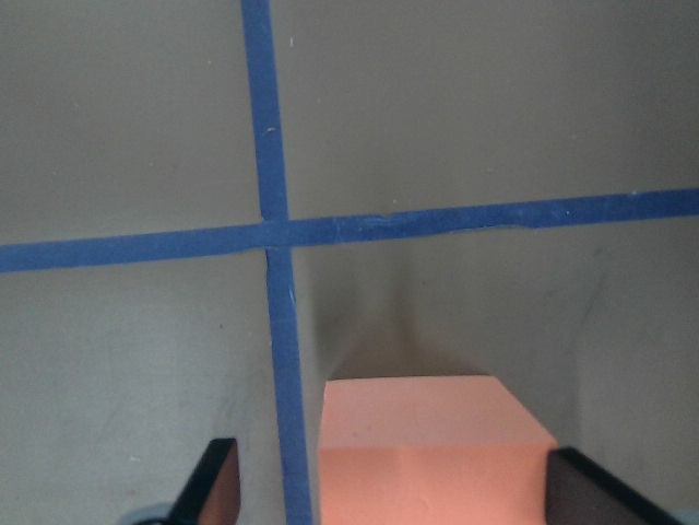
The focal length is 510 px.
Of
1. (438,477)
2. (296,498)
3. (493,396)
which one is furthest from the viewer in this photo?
(296,498)

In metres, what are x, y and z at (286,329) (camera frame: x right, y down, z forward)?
(-0.024, 0.024, 0.188)

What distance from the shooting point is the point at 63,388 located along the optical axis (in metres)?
0.19

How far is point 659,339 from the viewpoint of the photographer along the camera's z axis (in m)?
0.19

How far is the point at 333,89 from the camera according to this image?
0.594 ft

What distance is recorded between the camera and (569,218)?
18.4 cm

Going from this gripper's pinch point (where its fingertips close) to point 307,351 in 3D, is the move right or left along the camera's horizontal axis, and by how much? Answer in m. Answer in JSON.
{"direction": "left", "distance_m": 0.028}

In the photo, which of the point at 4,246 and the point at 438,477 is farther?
the point at 4,246

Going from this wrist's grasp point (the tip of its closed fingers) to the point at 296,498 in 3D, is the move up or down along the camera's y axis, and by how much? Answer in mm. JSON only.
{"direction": "down", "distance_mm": 31}

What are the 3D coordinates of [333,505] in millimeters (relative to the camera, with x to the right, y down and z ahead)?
(-4, 62, 130)

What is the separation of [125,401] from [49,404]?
1.13 inches

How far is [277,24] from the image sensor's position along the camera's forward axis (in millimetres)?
180

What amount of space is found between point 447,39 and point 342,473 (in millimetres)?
147

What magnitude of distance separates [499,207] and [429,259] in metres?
0.03

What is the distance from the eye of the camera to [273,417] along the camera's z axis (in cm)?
19.0

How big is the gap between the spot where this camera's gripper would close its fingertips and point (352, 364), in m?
0.04

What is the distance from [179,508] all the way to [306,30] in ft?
0.51

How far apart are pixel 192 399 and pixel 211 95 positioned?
0.11 metres

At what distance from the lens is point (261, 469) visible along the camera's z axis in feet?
0.63

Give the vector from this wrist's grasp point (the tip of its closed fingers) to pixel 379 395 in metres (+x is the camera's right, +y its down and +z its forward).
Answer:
(-0.003, -0.014, 0.011)

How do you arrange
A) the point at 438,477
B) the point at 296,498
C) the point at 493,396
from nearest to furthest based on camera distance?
the point at 438,477 → the point at 493,396 → the point at 296,498

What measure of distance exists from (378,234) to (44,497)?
0.533 ft

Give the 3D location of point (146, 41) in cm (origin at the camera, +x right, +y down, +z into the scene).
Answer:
(-7.3, -8.0, 18.1)

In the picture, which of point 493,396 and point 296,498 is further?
point 296,498

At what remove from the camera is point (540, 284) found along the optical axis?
186mm

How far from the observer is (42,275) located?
18.7 cm

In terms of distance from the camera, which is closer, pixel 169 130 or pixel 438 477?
pixel 438 477
